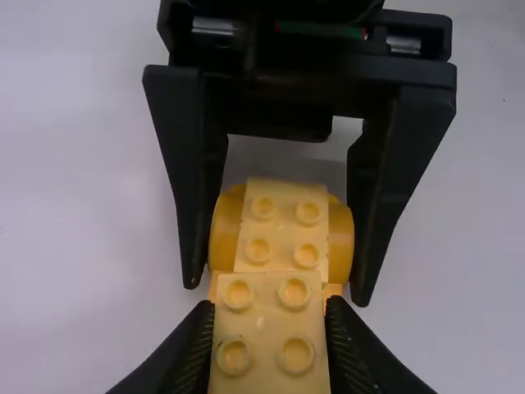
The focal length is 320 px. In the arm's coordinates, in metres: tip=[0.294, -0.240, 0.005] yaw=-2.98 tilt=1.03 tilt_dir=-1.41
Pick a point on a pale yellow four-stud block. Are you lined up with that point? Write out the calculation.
Pale yellow four-stud block: at (267, 328)
Where the gripper would land if lowered straight down: (271, 316)
Gap right in the image ≈ -0.001 m
Gap up in the image ≈ -0.004 m
Image right, in the arm's axes = (cos(yaw), sin(yaw)) = (cos(-2.98), sin(-2.98)) = (-0.987, -0.161)
Image up, in the arm's axes = (-sin(yaw), cos(yaw)) = (0.161, -0.987)
Move = gap right * image right + gap up * image up = -0.001 * (-0.987, -0.161) + (-0.004) * (0.161, -0.987) = (0.000, 0.004) m
Target = tip + move = (0.294, -0.240) + (0.000, 0.004) = (0.294, -0.236) m
Length of the move = sqrt(0.000^2 + 0.004^2) = 0.004 m
Lined up (within 0.02 m)? 0.004 < 0.02, so yes
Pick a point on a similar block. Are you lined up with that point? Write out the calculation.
Similar block: at (281, 221)
Where the gripper would land if lowered straight down: (271, 316)
Gap right in the image ≈ 0.004 m
Gap up in the image ≈ 0.033 m
Image right, in the arm's axes = (cos(yaw), sin(yaw)) = (cos(-2.98), sin(-2.98)) = (-0.987, -0.161)
Image up, in the arm's axes = (-sin(yaw), cos(yaw)) = (0.161, -0.987)
Move = gap right * image right + gap up * image up = 0.004 * (-0.987, -0.161) + 0.033 * (0.161, -0.987) = (0.001, -0.033) m
Target = tip + move = (0.294, -0.240) + (0.001, -0.033) = (0.295, -0.273) m
Length of the move = sqrt(0.001^2 + (-0.033)^2) = 0.033 m
Lined up (within 0.02 m)? 0.033 >= 0.02, so no
